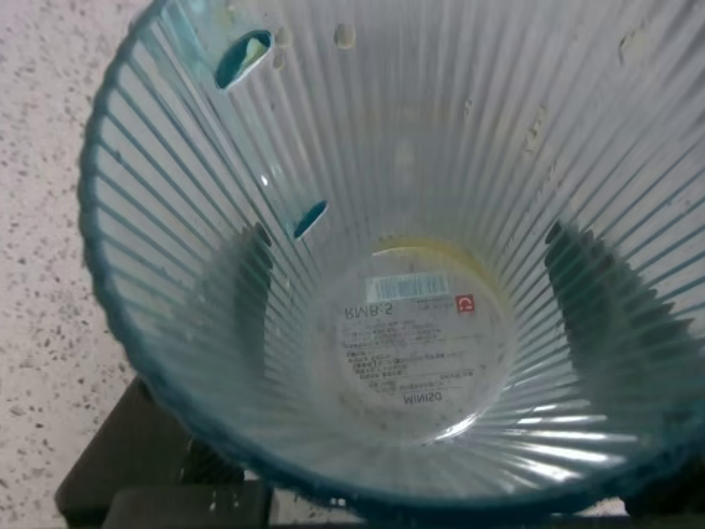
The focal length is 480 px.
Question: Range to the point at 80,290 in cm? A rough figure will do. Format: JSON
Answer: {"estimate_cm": 22}

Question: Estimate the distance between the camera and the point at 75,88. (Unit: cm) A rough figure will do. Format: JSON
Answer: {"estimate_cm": 23}

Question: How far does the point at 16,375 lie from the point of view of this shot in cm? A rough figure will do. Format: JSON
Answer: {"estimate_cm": 21}

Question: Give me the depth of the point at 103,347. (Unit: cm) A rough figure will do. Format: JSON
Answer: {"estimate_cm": 21}

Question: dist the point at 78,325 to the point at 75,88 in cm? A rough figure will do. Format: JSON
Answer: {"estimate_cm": 11}

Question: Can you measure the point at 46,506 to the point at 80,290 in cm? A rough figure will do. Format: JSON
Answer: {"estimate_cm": 9}

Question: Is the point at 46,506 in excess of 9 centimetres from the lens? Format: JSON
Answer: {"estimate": true}

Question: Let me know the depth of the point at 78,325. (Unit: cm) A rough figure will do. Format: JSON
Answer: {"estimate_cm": 21}

